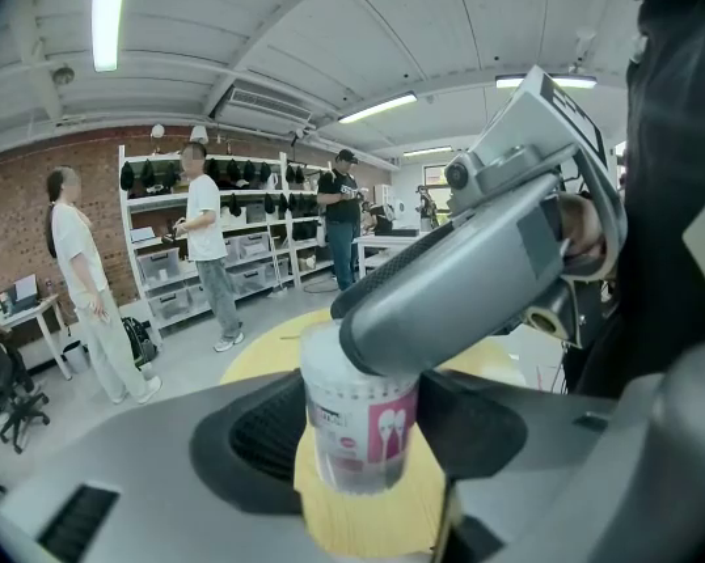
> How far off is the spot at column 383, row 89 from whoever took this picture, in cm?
About 213.8 cm
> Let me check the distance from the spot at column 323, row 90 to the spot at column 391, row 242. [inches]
About 100.3 in
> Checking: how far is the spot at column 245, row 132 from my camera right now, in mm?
About 2422 mm
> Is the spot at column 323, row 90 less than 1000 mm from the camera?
No
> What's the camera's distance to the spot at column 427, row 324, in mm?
About 95 mm
